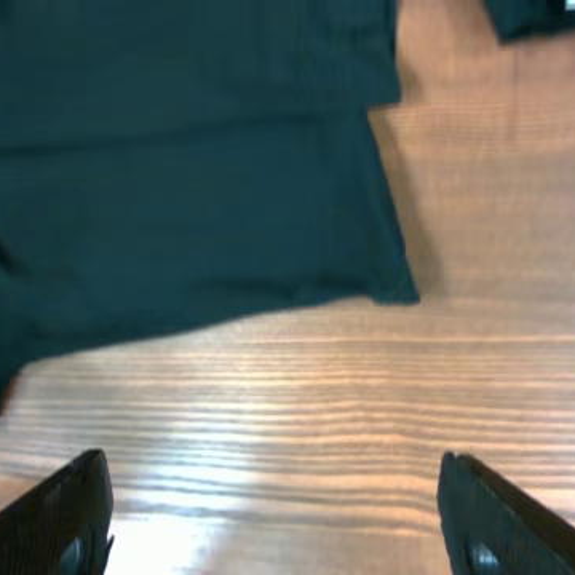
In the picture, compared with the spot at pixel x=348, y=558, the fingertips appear higher.
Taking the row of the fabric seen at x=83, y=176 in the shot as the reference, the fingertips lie below it.
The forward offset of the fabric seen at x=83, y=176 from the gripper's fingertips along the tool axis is 33.9 cm.
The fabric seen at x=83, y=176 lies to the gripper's left.
